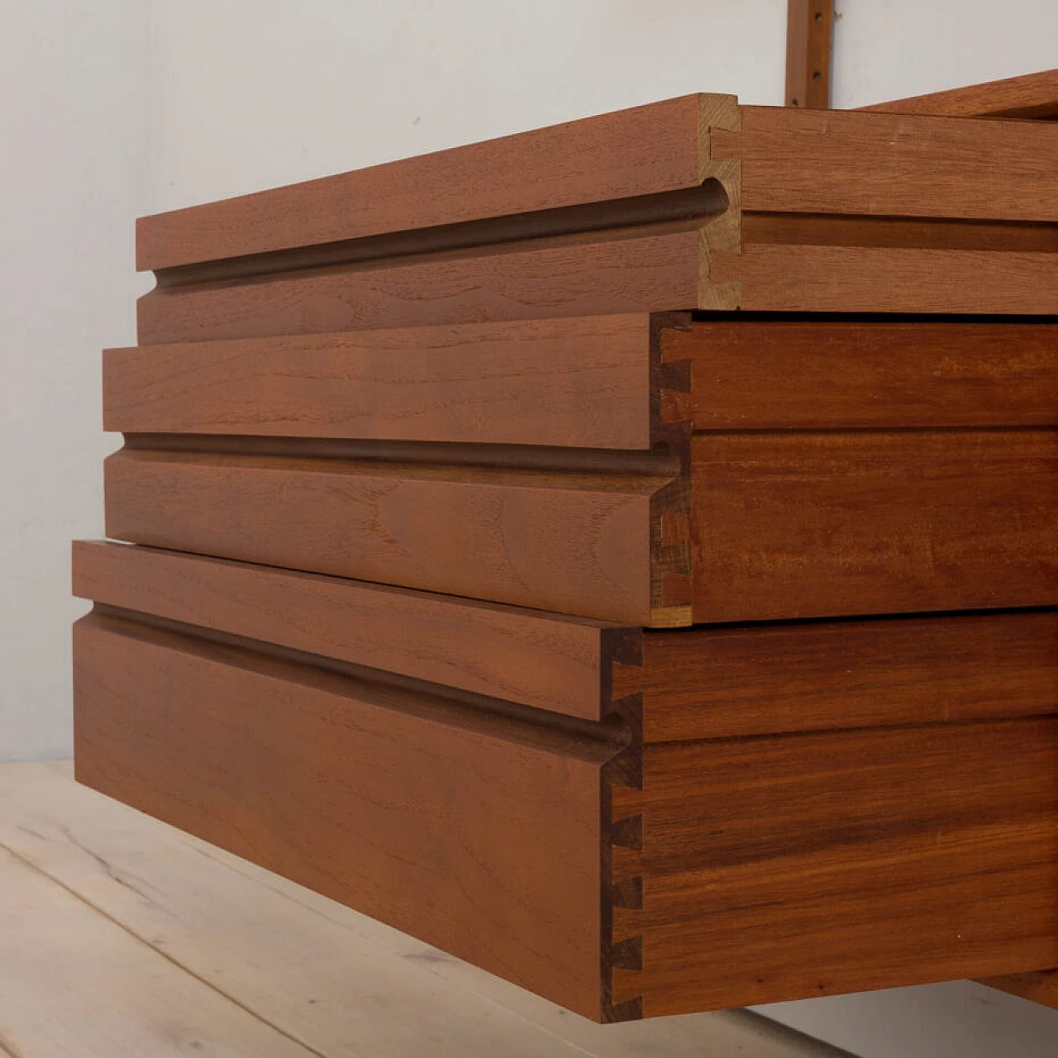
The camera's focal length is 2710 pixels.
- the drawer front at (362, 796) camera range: 129.6 centimeters
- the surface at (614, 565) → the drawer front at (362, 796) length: 21.9 centimeters
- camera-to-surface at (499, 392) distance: 121.8 centimeters
